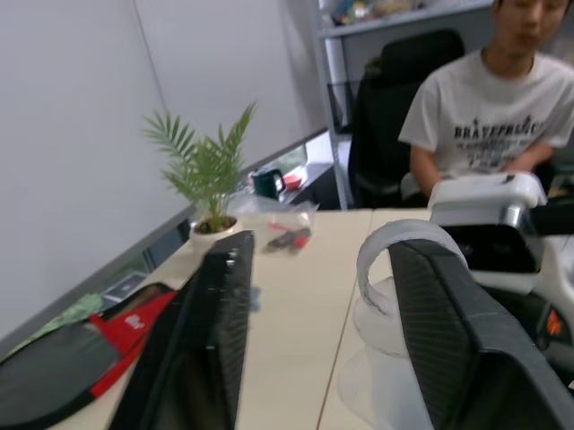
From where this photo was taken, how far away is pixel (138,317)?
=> ~501 millimeters.
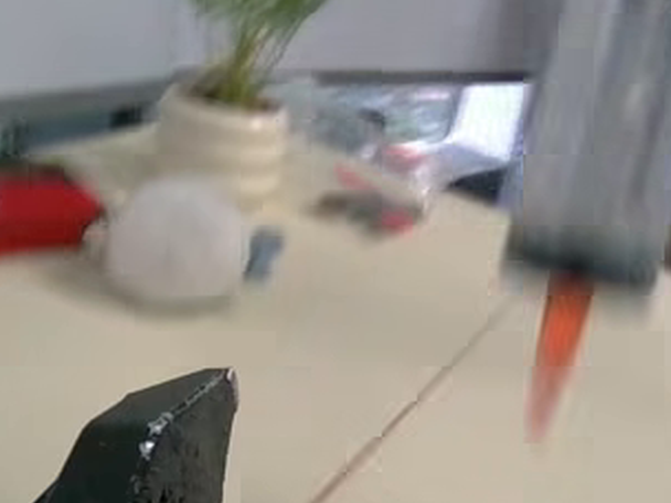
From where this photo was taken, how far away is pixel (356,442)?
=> ~423 millimeters.
